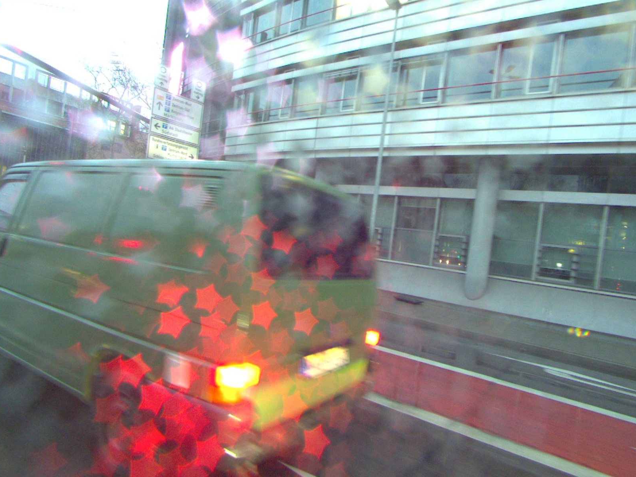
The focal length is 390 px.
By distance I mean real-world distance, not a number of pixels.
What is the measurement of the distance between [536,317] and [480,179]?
3.92m

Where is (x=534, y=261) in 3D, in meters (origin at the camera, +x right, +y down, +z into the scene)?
(6.18, 0.64, 10.84)

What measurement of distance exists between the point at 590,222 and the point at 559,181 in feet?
4.39

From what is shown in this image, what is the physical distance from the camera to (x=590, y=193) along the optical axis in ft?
32.8

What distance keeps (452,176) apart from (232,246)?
1155 centimetres

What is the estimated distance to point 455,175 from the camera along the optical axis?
40.6 ft

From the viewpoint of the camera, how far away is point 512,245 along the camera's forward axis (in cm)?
1124

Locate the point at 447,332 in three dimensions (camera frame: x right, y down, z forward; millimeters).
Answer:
(2945, 2034, 8656)

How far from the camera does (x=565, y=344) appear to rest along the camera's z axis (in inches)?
312

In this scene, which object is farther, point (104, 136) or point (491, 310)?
point (104, 136)

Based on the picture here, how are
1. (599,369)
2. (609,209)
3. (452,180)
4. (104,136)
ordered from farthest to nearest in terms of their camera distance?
(104,136) → (452,180) → (609,209) → (599,369)

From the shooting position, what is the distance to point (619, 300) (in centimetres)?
942

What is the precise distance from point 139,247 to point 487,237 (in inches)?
408

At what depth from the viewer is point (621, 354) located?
7.69 metres

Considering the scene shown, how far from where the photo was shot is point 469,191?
1184cm

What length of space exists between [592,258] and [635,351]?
108 inches

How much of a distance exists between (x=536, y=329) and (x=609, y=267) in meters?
2.66

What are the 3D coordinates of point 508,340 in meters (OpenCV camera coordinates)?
(4.01, 2.05, 7.97)

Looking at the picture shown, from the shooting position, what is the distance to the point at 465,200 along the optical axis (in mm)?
12064

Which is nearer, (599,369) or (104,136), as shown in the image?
(599,369)

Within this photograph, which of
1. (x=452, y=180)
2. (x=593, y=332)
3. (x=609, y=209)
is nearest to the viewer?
(x=593, y=332)

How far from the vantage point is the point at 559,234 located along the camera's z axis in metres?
10.6
